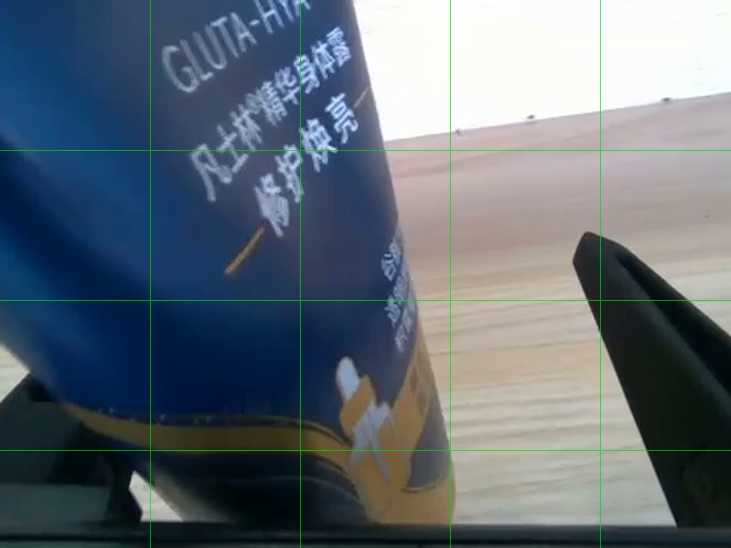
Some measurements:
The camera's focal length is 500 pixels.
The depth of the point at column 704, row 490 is 80 mm.
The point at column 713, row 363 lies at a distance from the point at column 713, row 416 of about 12 mm.
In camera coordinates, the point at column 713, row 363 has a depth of 85 mm.
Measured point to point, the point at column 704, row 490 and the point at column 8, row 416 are 108 mm apart.
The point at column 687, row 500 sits 84 mm from the camera.
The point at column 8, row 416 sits 71 mm from the camera.
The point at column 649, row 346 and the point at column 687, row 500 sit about 26 mm from each other.
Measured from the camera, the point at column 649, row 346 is 92 mm away.
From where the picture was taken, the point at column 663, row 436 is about 90 mm away.
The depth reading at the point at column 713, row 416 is 76 mm.
